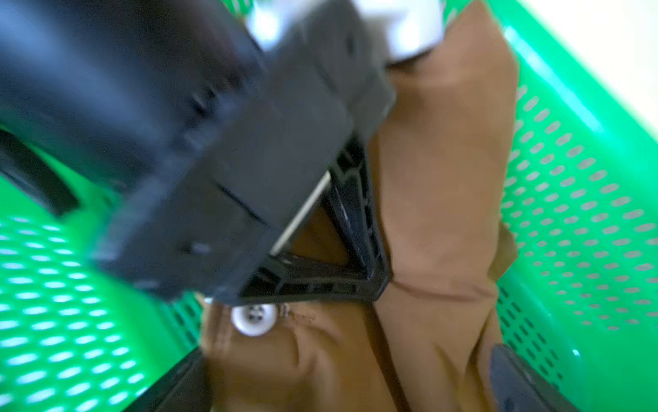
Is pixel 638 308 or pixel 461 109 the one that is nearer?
pixel 461 109

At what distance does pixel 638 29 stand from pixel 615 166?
0.637ft

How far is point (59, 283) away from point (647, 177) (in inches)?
12.12

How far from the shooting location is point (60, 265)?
0.172m

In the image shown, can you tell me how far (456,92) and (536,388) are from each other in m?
0.086

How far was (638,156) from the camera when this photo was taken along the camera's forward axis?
0.415ft

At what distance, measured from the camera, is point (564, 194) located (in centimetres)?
15.7

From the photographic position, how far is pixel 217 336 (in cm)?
8.1

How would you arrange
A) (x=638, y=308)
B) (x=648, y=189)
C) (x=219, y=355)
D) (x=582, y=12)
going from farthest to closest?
(x=582, y=12), (x=638, y=308), (x=648, y=189), (x=219, y=355)

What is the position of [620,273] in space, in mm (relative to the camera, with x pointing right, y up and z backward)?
(166, -36, -153)

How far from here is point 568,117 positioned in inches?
5.54

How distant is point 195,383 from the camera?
0.089m

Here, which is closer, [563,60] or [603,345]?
[563,60]

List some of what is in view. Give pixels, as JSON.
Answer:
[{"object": "long pants", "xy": [437, 189]}]

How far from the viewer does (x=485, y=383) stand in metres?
0.099

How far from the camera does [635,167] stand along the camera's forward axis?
129mm

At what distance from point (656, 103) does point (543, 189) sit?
0.183 meters

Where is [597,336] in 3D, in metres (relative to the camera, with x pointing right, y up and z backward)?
(0.170, -0.077, -0.172)
